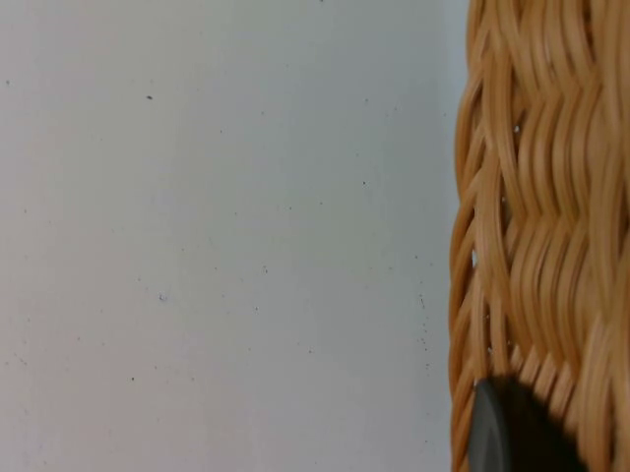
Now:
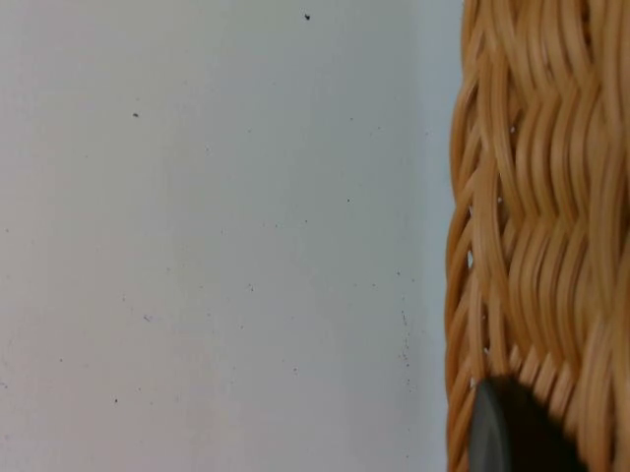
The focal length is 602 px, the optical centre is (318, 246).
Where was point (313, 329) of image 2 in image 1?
[328, 313]
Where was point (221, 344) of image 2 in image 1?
[235, 327]
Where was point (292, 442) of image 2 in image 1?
[308, 425]
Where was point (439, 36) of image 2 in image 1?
[457, 15]
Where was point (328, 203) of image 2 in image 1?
[342, 185]
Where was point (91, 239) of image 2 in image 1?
[104, 222]
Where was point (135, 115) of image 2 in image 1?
[146, 99]
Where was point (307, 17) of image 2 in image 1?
out of view
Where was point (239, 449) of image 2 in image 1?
[254, 431]
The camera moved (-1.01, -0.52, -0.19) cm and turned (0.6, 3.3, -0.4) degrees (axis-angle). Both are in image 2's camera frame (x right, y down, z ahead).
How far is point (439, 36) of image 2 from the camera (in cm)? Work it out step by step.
Same point in image 1: (457, 15)
Lens distortion: small
Corrected for the turn = (457, 15) rotated by (-0.6, -3.3, 0.4) degrees = (422, 26)
Shift in x = 422 - 439 = -17 px
Pixels from centre = 422 - 318 = 104 px
Depth = (focal length · move right - pixels from centre · move ahead) / shift = (602 · (-1.01) - 104 · (-0.19)) / (-17) = (-608.02 - (-19.76)) / (-17) = -588.26 / (-17) = 34.6 cm
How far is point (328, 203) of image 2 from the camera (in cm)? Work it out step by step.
Same point in image 1: (342, 185)
Lens distortion: small
Corrected for the turn = (342, 185) rotated by (-0.6, -3.3, 0.4) degrees = (308, 191)
Shift in x = 308 - 328 = -20 px
Pixels from centre = 308 - 318 = -10 px
Depth = (focal length · move right - pixels from centre · move ahead) / shift = (602 · (-1.01) - (-10) · (-0.19)) / (-20) = (-608.02 - 1.9) / (-20) = -609.92 / (-20) = 30.5 cm
